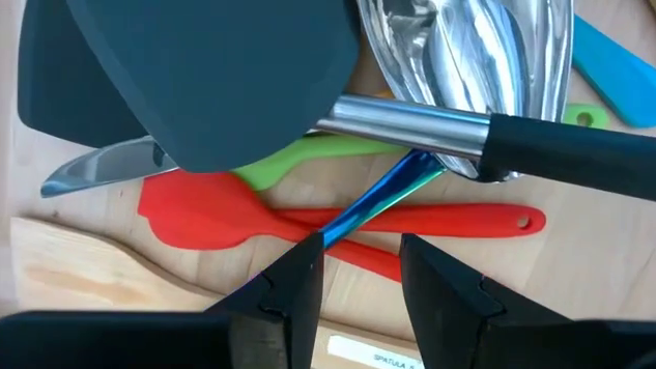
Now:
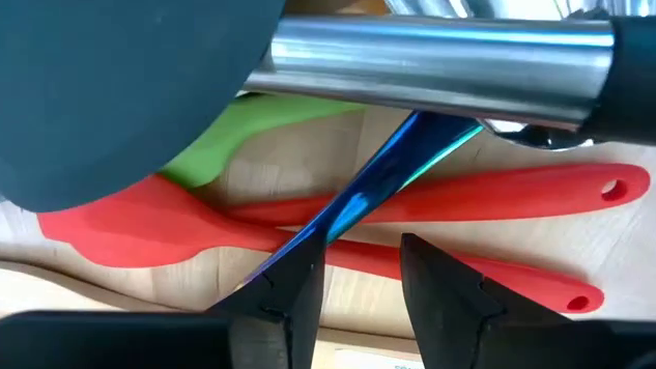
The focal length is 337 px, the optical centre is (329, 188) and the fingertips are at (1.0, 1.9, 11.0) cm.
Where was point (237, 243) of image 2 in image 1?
[274, 234]
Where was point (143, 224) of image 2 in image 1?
[213, 211]
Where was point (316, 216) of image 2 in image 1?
[332, 221]
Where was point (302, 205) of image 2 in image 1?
[323, 213]
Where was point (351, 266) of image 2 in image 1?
[353, 263]
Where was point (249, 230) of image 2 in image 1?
[285, 225]
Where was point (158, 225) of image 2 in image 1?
[222, 213]
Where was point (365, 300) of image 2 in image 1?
[358, 295]
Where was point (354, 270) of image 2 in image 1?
[356, 266]
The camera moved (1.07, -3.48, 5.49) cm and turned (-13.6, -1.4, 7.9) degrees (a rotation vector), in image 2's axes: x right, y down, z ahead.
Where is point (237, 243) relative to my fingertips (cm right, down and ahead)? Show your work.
In image 1: (274, 234)
Lens distortion: small
Corrected for the turn = (274, 234) rotated by (13.6, 1.4, -7.9) degrees = (284, 160)
Parallax in y = 160 − 243 = -83 px
Pixels from centre = 160 − 188 = -28 px
Depth = (focal length × move down − pixels from centre × move ahead) ÷ parallax = (337 × (-3.48) − (-28) × 5.49) ÷ (-83) = (-1172.76 − (-153.72)) ÷ (-83) = -1019.04 ÷ (-83) = 12.3 cm
Right of the camera = (x − centre x) × depth ÷ focal length = (237 − 329) × 12.3 ÷ 337 = -3.4 cm
Down from the camera = (y − centre y) × depth ÷ focal length = (243 − 188) × 12.3 ÷ 337 = 2.0 cm
From the fingertips = (right, down, depth) − fingertips = (-3.4, 2.0, 12.3) − (1.0, 1.9, 11.0) = (-4.4, 0.1, 1.3) cm
Is that point where the fingertips would close? maybe
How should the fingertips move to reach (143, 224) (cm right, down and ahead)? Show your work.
In image 1: (213, 211)
Lens distortion: small
Corrected for the turn = (213, 211) rotated by (13.6, 1.4, -7.9) degrees = (220, 146)
Parallax in y = 146 − 224 = -78 px
Pixels from centre = 146 − 188 = -42 px
Depth = (focal length × move down − pixels from centre × move ahead) ÷ parallax = (337 × (-3.48) − (-42) × 5.49) ÷ (-78) = (-1172.76 − (-230.58)) ÷ (-78) = -942.18 ÷ (-78) = 12.1 cm
Right of the camera = (x − centre x) × depth ÷ focal length = (143 − 329) × 12.1 ÷ 337 = -6.7 cm
Down from the camera = (y − centre y) × depth ÷ focal length = (224 − 188) × 12.1 ÷ 337 = 1.3 cm
From the fingertips = (right, down, depth) − fingertips = (-6.7, 1.3, 12.1) − (1.0, 1.9, 11.0) = (-7.7, -0.6, 1.1) cm
Is that point where the fingertips would close? no
